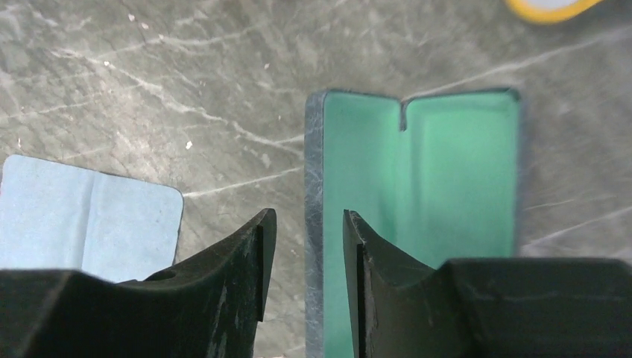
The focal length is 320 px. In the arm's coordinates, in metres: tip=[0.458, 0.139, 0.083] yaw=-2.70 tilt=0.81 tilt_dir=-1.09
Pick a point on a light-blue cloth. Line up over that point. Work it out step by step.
Light-blue cloth: pixel (91, 221)
Where the gripper would land: (316, 203)
Gap right in the picture ≈ -0.163 m
Gap up in the picture ≈ -0.018 m
Picture right, in the arm's axes = (cos(yaw), sin(yaw)) = (cos(-2.70), sin(-2.70)) = (-0.904, -0.427)
Picture up, in the arm's axes = (-sin(yaw), cos(yaw)) = (0.427, -0.904)
Move = gap right × picture right + gap up × picture up = -0.163 × (-0.904, -0.427) + (-0.018) × (0.427, -0.904) = (0.140, 0.086) m
Target = tip + move = (0.458, 0.139) + (0.140, 0.086) = (0.598, 0.225) m
Distance to move = √(0.140² + 0.086²) = 0.164 m
Lined up already (within 0.02 m)? 0.164 ≥ 0.02, so no
